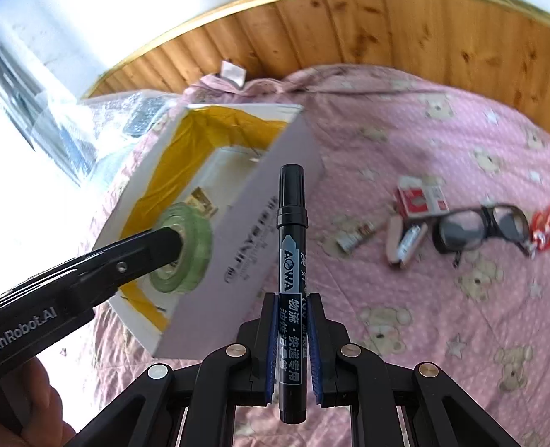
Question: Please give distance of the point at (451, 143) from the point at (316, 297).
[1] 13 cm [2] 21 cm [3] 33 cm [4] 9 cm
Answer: [3] 33 cm

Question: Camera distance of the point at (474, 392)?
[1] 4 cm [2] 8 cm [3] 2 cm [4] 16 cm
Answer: [4] 16 cm

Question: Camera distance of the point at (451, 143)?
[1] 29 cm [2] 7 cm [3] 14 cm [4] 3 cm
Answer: [1] 29 cm

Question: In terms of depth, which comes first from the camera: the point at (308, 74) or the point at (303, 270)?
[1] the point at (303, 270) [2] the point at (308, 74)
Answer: [1] the point at (303, 270)

